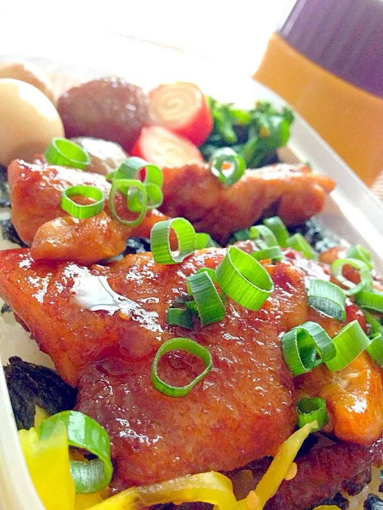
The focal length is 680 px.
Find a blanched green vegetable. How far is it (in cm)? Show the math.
Position in the image: (248, 130)
Edge pixels: (211, 133), (289, 129)
Apparent size = sqrt((289 - 211)^2 + (133 - 129)^2) = 78 px
Physical size: about 2.8 cm
Depth = focal length * physical size / apparent size = 680 * 2.8 / 78 = 24.4 cm
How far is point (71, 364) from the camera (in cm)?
14.4
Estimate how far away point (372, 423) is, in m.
0.15
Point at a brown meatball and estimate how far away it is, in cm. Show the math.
Position in the image: (104, 111)
Edge pixels: (57, 108), (148, 114)
Apparent size = sqrt((148 - 57)^2 + (114 - 108)^2) = 91 px
Physical size: about 2.8 cm
Depth = focal length * physical size / apparent size = 680 * 2.8 / 91 = 20.9 cm
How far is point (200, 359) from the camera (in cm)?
14.5
